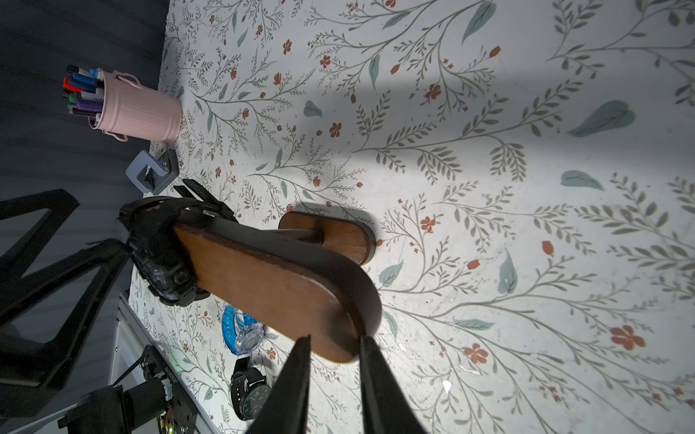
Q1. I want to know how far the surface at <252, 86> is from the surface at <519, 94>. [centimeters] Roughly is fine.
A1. Close to 33 cm.

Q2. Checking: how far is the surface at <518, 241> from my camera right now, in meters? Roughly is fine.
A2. 0.19 m or so.

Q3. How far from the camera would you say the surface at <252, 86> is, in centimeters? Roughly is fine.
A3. Close to 36 cm.

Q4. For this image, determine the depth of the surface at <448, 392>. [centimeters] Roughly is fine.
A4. 21 cm from the camera.

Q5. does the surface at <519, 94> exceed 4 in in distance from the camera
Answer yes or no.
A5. Yes.

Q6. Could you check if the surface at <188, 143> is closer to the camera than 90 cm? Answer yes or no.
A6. Yes.

